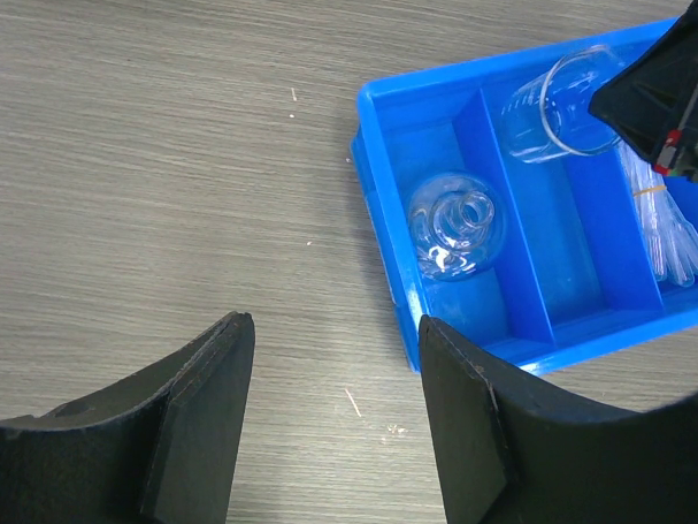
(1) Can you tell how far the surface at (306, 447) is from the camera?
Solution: 0.333 m from the camera.
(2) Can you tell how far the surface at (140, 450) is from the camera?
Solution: 0.066 m from the camera.
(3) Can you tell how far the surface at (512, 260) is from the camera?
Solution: 0.324 m from the camera.
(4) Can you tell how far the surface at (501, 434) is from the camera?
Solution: 0.075 m from the camera.
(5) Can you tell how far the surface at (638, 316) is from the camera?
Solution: 0.305 m from the camera.
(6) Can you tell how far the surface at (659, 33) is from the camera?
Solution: 0.297 m from the camera.
